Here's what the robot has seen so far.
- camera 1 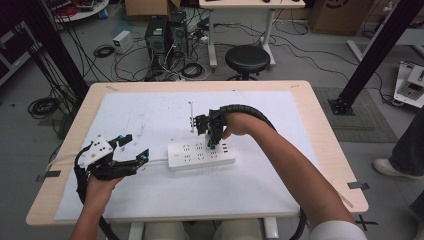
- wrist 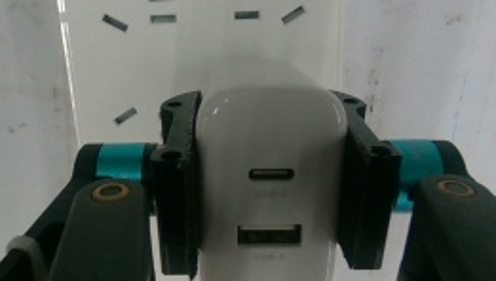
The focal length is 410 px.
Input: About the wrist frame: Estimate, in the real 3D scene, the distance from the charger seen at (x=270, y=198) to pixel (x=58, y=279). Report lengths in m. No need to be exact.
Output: 0.04 m
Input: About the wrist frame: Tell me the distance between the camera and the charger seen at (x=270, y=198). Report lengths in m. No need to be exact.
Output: 0.07 m
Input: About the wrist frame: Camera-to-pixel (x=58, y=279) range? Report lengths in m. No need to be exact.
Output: 0.04 m
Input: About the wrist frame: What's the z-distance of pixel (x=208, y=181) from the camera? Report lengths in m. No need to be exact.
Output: 0.07 m
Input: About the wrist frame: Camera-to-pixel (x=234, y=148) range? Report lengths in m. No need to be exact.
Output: 0.07 m
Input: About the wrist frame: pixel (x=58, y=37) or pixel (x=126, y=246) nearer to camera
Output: Pixel (x=126, y=246)
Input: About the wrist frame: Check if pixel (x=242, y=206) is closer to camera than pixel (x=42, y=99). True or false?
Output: True
